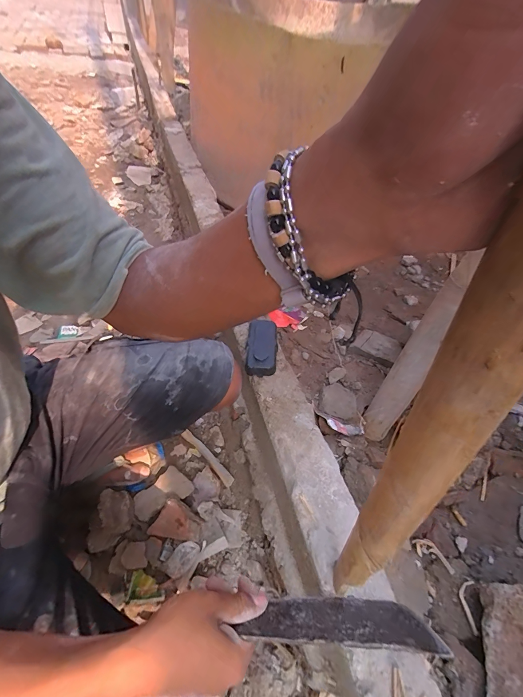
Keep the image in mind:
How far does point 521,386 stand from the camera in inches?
3.79

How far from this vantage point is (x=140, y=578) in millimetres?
570

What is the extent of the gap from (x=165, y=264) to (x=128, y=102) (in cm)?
256.6

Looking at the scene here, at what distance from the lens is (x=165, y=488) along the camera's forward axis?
2.129ft

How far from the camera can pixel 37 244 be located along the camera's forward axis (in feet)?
0.741

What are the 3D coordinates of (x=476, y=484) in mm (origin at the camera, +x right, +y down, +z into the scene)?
(406, 256, 591)

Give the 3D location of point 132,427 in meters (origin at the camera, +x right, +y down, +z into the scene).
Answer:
(-0.184, 0.113, 0.444)

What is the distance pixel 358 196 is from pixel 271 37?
2.589ft

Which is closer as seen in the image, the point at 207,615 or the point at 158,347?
the point at 207,615

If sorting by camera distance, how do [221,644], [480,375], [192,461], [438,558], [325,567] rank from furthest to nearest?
1. [192,461]
2. [438,558]
3. [325,567]
4. [221,644]
5. [480,375]

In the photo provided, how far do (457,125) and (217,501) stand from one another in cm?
69.8

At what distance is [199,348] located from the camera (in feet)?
1.536

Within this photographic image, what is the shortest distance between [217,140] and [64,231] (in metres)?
0.897

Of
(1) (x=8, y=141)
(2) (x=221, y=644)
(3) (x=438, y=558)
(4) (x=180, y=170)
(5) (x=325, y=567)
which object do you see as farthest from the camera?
(4) (x=180, y=170)

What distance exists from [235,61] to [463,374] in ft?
3.212

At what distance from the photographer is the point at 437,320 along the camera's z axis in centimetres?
46.1

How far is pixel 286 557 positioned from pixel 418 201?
0.552 m

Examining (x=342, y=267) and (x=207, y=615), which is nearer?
(x=342, y=267)

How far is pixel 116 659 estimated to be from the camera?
0.232m

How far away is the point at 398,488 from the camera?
6.82 inches

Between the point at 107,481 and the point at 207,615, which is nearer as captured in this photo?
the point at 207,615

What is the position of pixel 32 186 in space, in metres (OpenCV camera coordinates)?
(-0.157, -0.111, 0.214)

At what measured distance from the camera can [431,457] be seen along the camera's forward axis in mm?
141
